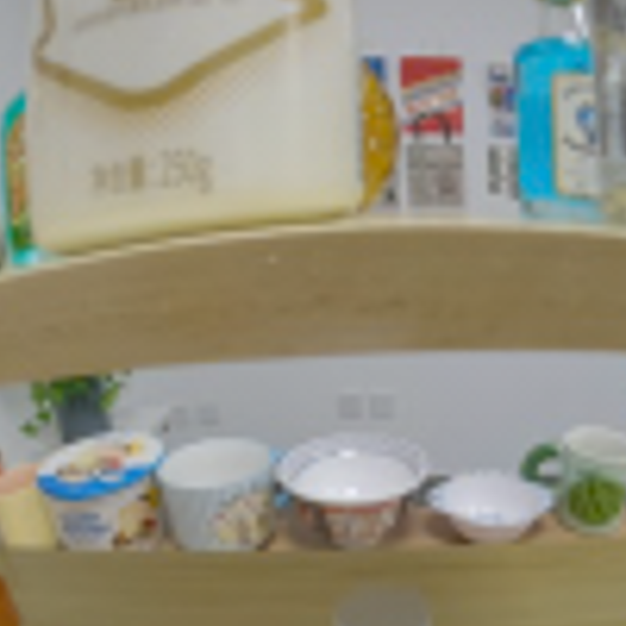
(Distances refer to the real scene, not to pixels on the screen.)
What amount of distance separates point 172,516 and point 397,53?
1715 mm

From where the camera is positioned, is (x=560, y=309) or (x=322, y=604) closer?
(x=560, y=309)

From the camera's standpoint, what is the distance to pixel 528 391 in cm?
190.5

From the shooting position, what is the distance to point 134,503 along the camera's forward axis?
1.657 ft

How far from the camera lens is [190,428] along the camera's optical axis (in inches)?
81.00

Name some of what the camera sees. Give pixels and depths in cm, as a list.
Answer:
- wooden shelf (359, 284): 4.6 cm
- wooden counter (266, 622): 21.6 cm
- large white jug (203, 15): 5.8 cm

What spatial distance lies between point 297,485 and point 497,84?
1685 millimetres

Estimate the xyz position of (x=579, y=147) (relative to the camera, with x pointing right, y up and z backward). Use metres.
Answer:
(0.078, 0.057, -0.150)

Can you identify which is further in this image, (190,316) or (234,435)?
(234,435)

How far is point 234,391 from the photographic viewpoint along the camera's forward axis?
201.2 centimetres

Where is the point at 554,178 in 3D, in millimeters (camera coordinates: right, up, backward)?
(73, 46, -158)

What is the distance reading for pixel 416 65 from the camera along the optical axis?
1740 millimetres

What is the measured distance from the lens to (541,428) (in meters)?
1.92

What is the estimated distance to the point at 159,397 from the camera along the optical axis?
80.67 inches

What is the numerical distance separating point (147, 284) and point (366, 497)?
494 mm

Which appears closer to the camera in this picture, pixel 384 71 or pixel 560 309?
pixel 560 309

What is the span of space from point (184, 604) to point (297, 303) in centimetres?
24.0

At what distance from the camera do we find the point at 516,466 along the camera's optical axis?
77.16 inches
